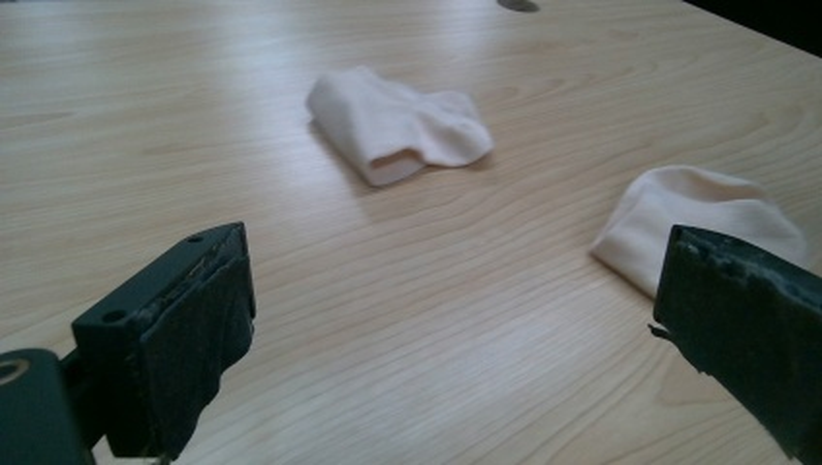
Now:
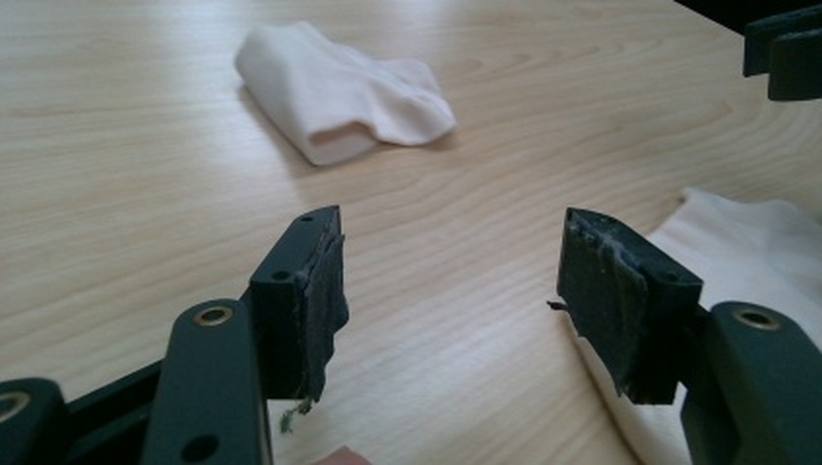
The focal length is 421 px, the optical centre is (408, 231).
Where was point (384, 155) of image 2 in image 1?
[431, 176]
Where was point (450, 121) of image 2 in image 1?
[488, 144]
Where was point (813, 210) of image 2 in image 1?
out of view
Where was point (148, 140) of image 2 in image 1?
[241, 169]
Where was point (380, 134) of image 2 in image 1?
[428, 158]
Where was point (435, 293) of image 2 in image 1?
[475, 289]
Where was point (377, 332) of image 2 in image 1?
[426, 319]
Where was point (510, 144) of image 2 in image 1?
[543, 162]
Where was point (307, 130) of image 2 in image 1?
[367, 157]
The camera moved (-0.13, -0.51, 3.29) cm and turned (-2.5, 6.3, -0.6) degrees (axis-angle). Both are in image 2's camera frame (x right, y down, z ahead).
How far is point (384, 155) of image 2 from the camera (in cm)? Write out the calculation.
In image 1: (431, 176)
Lens distortion: small
With the camera's turn undone = (431, 176) rotated by (2.5, -6.3, 0.6) degrees = (385, 157)
Parallax in y = 157 - 155 = 2 px, too small to triangulate
Estimated depth ≈ 20.3 cm
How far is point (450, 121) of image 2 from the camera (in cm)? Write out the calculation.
In image 1: (488, 144)
Lens distortion: small
With the camera's turn undone = (488, 144) rotated by (2.5, -6.3, 0.6) degrees = (442, 127)
Parallax in x = 442 - 450 = -8 px, too small to triangulate
Estimated depth ≈ 21.2 cm
